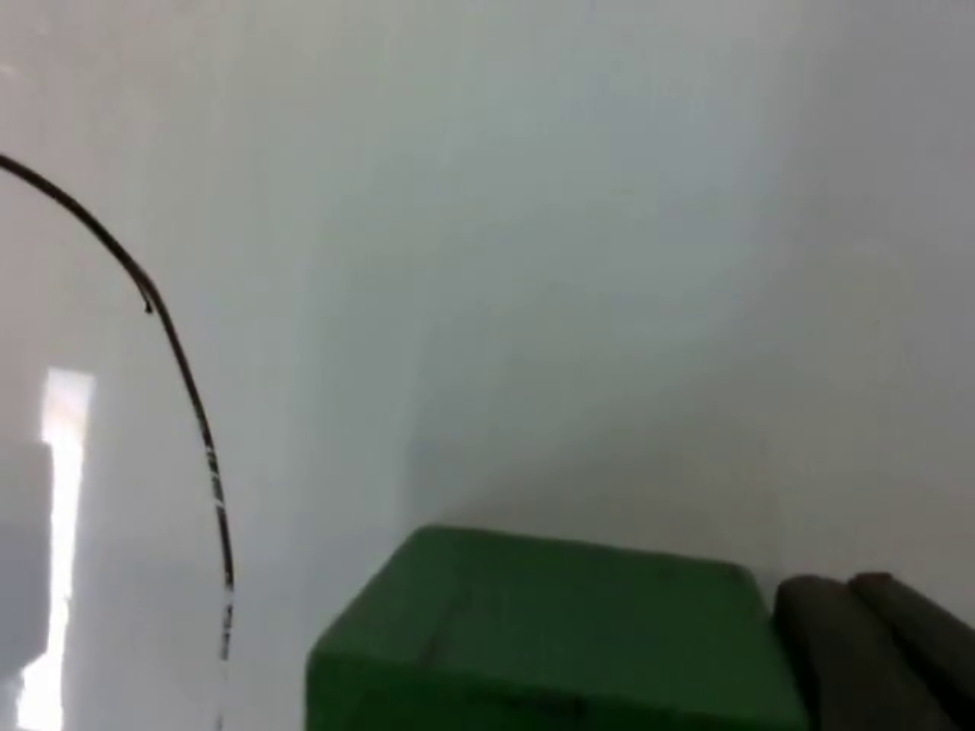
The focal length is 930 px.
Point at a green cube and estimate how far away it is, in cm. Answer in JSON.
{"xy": [482, 631], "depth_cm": 11.1}
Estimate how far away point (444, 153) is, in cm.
14.6
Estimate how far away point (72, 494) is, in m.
0.163
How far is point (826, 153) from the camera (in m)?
0.136
